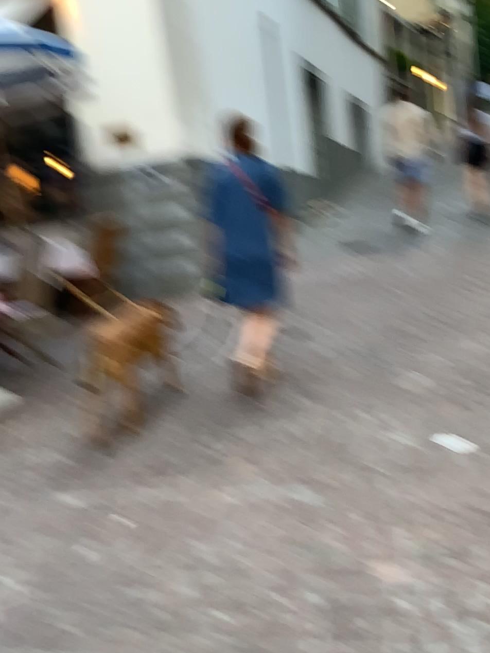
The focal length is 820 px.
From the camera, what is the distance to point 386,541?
2.81m

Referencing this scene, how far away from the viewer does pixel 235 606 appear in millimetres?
2532

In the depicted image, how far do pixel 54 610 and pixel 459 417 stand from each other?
81.2 inches

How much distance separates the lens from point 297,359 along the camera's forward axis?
4626mm

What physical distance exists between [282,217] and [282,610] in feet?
8.95

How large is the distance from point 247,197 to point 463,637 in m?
2.89

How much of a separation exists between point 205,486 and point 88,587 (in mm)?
822

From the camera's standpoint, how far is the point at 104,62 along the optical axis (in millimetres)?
4457

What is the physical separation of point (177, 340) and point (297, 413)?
1170 millimetres

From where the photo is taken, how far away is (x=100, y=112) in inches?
177

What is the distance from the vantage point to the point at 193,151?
4874mm

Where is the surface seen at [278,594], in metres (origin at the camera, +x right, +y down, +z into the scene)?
(0.10, 0.84, 2.56)

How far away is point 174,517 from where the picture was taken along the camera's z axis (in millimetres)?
3204

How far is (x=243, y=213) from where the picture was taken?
4.54 meters

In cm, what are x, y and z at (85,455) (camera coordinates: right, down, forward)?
(-75, 61, 386)

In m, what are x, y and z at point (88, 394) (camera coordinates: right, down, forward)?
(-0.78, 0.34, 4.10)

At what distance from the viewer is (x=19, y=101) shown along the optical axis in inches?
168
